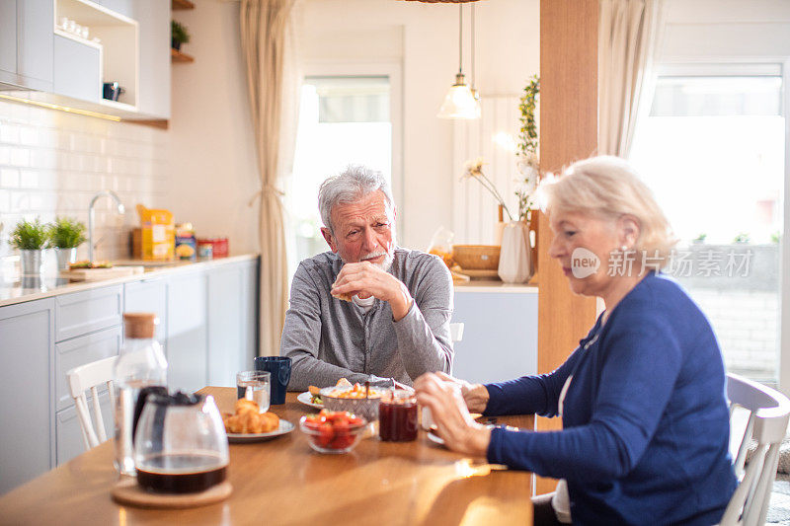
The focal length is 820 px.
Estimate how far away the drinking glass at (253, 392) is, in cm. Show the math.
Endpoints: (260, 370), (260, 412)
Real size ~ 8.8 cm
Apparent size = 412 - 370 = 42 px
Distance = focal length * real size / apparent size = 820 * 8.8 / 42 = 171.8 cm
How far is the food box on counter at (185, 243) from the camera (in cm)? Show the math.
Endpoints: (185, 223), (185, 259)
Real size ~ 23.1 cm
Apparent size = 259 - 223 = 36 px
Distance = focal length * real size / apparent size = 820 * 23.1 / 36 = 526.2 cm
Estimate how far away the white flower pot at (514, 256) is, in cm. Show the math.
Endpoints: (515, 220), (514, 283)
Real size ~ 32.2 cm
Apparent size = sqrt((515 - 514)**2 + (283 - 220)**2) = 63 px
Distance = focal length * real size / apparent size = 820 * 32.2 / 63 = 419.1 cm
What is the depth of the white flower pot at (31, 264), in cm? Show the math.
Endpoints: (31, 249), (31, 276)
Real size ~ 11.0 cm
Apparent size = 276 - 249 = 27 px
Distance = focal length * real size / apparent size = 820 * 11.0 / 27 = 334.1 cm
